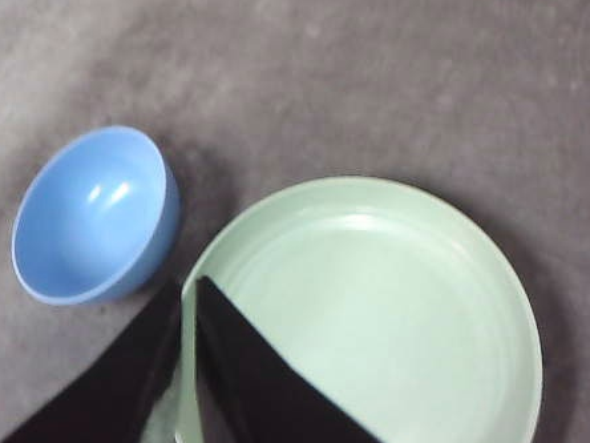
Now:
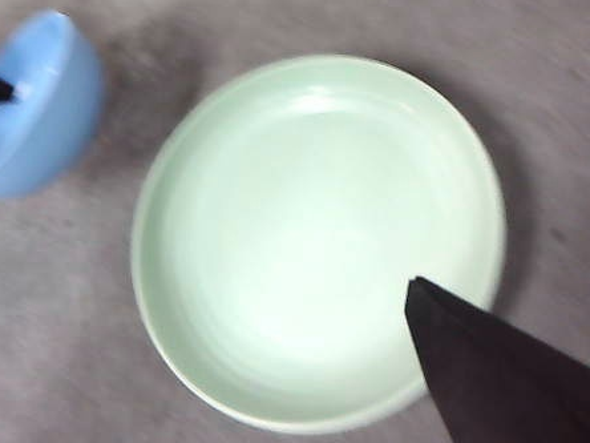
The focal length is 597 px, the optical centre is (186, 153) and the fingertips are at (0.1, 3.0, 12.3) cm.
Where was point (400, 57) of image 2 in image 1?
[443, 186]
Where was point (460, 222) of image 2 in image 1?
[500, 363]
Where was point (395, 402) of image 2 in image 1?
out of view
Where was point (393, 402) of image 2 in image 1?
out of view
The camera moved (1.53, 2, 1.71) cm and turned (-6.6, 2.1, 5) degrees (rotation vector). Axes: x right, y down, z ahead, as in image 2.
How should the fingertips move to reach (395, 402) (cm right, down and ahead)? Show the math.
In image 1: out of view, so can't triangulate
Estimated depth ≈ 26.5 cm
Right of the camera ≈ 9.2 cm
Down from the camera ≈ 10.9 cm
Offset = (right, down, depth) - fingertips = (9.2, 10.9, 26.5) - (0.1, 3.0, 12.3) = (9.1, 7.9, 14.2) cm
Between the fingers? no
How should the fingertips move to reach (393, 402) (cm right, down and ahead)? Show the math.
In image 1: out of view, so can't triangulate
Estimated depth ≈ 26.5 cm
Right of the camera ≈ 9.1 cm
Down from the camera ≈ 10.9 cm
Offset = (right, down, depth) - fingertips = (9.1, 10.9, 26.5) - (0.1, 3.0, 12.3) = (9.0, 7.9, 14.2) cm
Between the fingers? no
